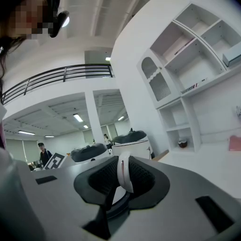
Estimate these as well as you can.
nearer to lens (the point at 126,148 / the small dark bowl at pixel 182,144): The point at 126,148
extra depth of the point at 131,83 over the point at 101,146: 2 ft
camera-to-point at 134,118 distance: 6 ft
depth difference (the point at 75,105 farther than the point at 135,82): 4 ft
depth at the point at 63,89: 5 ft
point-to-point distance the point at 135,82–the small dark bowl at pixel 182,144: 4 ft
